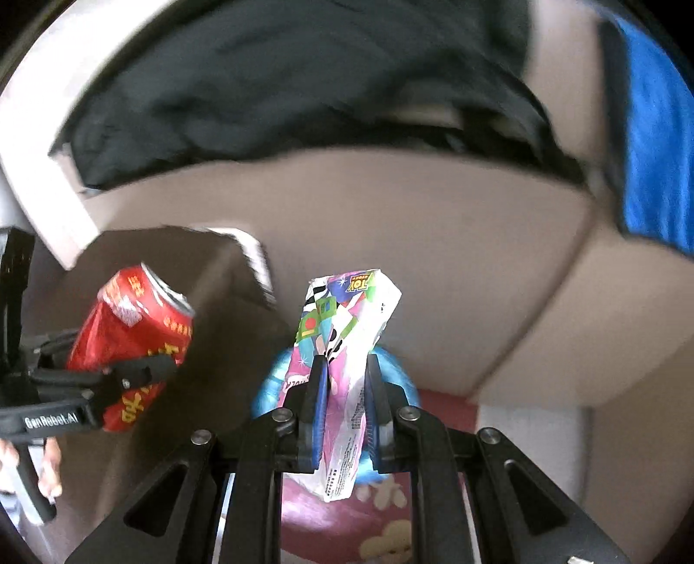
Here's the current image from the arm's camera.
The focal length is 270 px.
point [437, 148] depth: 15 centimeters
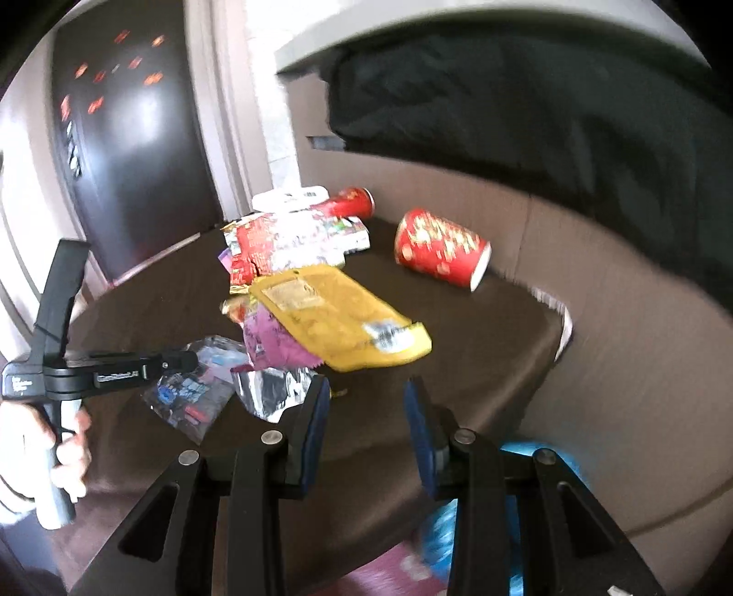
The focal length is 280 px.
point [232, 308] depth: 26 centimeters
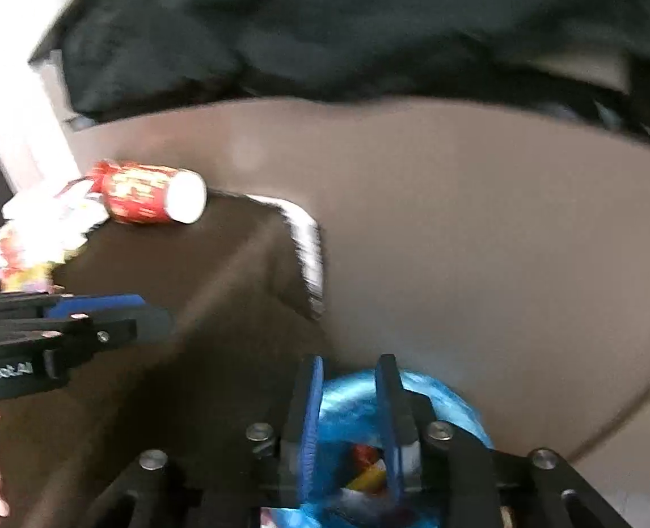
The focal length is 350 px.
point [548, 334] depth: 25 centimeters
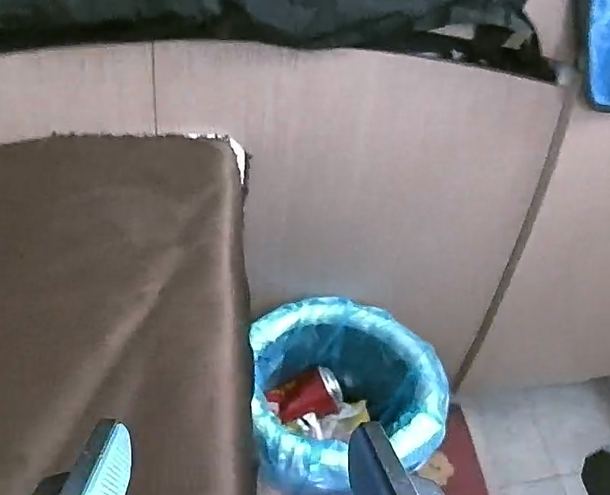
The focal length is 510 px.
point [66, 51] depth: 41 centimeters
